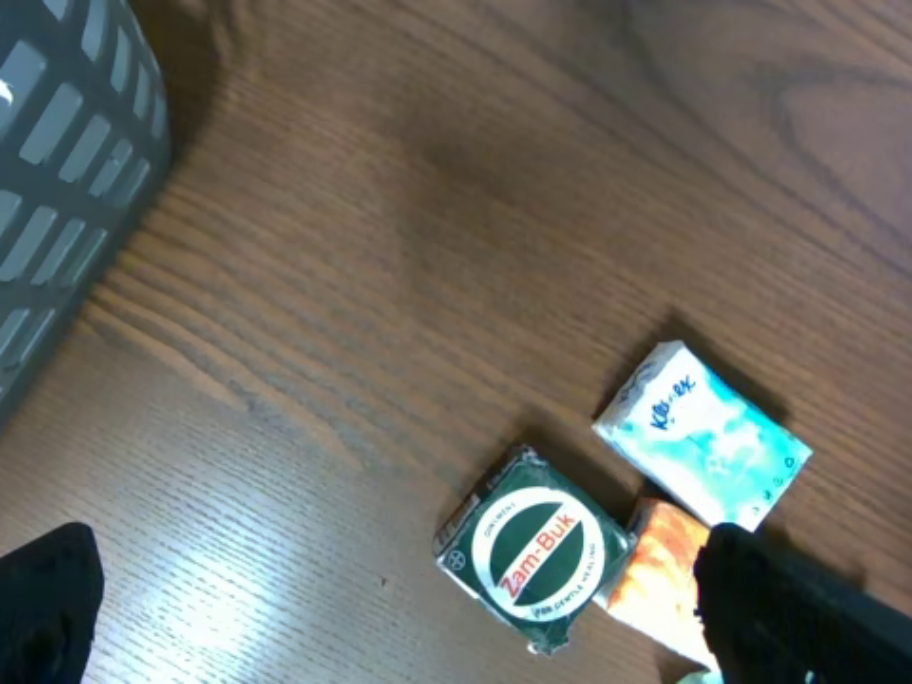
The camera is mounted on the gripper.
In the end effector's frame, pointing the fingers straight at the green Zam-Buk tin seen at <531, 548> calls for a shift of 5.8 cm right and 12.0 cm down.
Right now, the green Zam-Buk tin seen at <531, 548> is 18.3 cm from the gripper tips.
